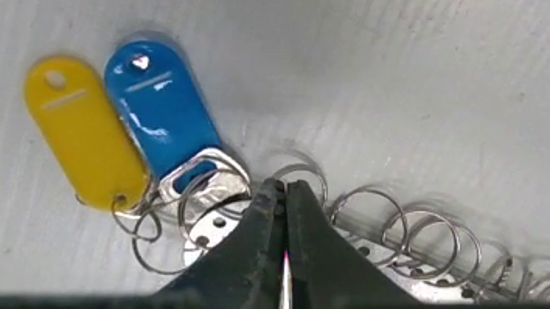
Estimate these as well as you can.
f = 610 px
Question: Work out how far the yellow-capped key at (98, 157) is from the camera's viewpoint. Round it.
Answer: It's 18 cm away.

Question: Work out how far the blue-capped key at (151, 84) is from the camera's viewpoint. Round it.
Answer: It's 17 cm away.

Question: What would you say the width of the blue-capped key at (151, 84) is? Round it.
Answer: It measures about 2 cm.

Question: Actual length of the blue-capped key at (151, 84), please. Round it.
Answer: Around 4 cm long.

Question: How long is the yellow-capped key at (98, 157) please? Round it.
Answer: Around 5 cm, longest side.

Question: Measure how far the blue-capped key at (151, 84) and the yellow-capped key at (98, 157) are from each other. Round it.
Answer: Best guess: 3 cm.

